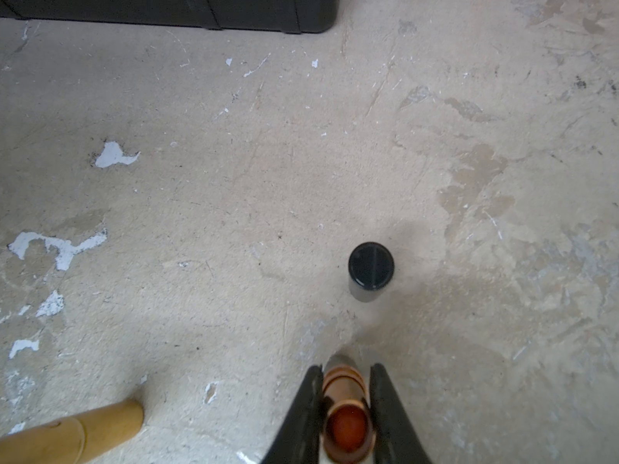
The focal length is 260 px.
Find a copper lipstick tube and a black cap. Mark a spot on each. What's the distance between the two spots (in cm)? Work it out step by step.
Copper lipstick tube: pixel (347, 429), depth ≈ 7.5 cm
Black cap: pixel (371, 267), depth ≈ 11.0 cm
Difference across the image ≈ 4.0 cm
Depth difference = 11.0 - 7.5 = 3.5 cm
Total distance = √(difference across the image² + depth difference²) = √(4.0² + 3.5²) = 5.3 cm
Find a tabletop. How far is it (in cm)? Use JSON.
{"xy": [214, 201], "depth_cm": 17.5}
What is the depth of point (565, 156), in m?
0.18
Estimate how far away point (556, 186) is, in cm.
17.2
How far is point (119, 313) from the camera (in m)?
0.15
